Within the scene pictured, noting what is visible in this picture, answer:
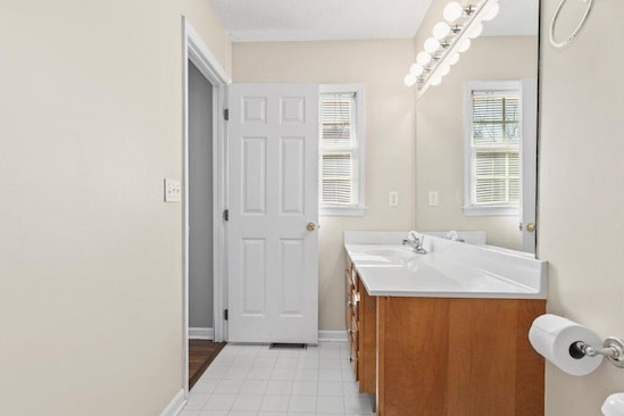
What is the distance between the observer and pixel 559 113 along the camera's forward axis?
119 cm

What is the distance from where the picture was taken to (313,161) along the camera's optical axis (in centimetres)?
287

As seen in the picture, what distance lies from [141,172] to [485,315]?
1.49 m

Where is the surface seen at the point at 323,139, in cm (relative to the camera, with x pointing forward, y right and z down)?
(308, 10, -58)

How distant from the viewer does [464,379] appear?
1254 mm

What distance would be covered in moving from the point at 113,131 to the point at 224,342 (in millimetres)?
2090

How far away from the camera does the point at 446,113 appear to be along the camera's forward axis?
2.21m

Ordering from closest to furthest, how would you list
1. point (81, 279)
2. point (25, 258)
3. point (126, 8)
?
1. point (25, 258)
2. point (81, 279)
3. point (126, 8)

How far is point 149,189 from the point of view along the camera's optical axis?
1.64 meters

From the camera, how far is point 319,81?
9.99 ft

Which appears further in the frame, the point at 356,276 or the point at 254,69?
the point at 254,69

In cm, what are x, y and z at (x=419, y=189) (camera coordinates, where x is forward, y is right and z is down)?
(276, 83, -14)

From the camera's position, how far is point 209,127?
304cm

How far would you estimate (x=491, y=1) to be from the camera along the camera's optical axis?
1.68 meters

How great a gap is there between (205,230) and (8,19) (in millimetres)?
2272

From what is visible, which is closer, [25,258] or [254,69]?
[25,258]

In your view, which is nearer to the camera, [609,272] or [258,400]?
[609,272]

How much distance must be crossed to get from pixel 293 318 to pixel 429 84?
2027mm

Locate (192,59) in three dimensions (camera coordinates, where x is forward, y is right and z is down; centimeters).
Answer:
(244, -80, -99)

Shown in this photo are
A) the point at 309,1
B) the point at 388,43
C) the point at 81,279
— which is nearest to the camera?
the point at 81,279

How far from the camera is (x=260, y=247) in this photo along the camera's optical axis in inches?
114

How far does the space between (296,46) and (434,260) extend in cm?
211

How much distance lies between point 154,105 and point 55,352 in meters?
1.12
